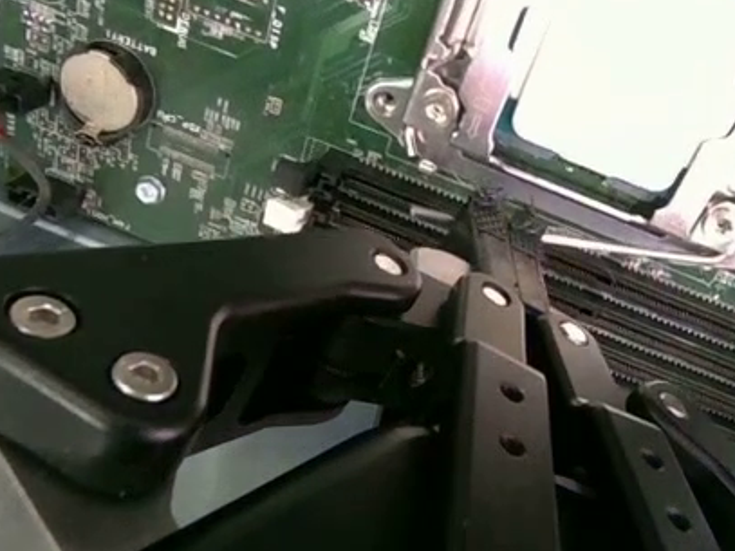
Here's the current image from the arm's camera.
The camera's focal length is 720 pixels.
Checking: how far is the surface at (325, 297) from the cpu cover at pixel (481, 24)? Reply in plain English.
Answer: The straight-line distance between the surface at (325, 297) and the cpu cover at pixel (481, 24) is 80 mm.
i need the depth for the surface at (589, 67)
Reply in plain English.
Answer: The surface at (589, 67) appears at a camera distance of 146 mm.
Please give distance of the surface at (589, 67) from the surface at (591, 244). Reply in plain English.
Answer: From the surface at (589, 67) to the surface at (591, 244) it is 44 mm.
